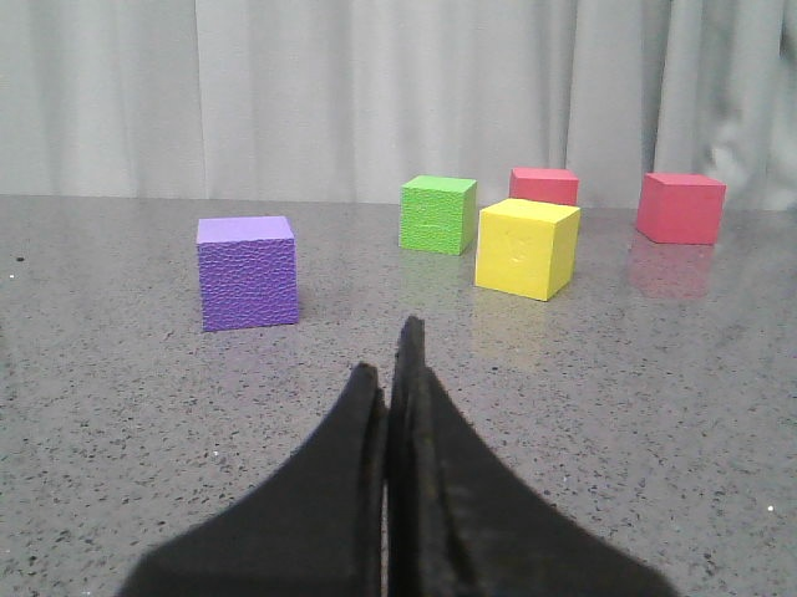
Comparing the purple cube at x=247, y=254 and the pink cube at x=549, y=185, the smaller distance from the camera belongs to the purple cube.
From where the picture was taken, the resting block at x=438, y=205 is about 55.8 cm away.
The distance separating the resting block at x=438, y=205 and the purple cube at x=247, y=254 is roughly 22.3 cm.
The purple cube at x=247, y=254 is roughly 5.9 cm across.
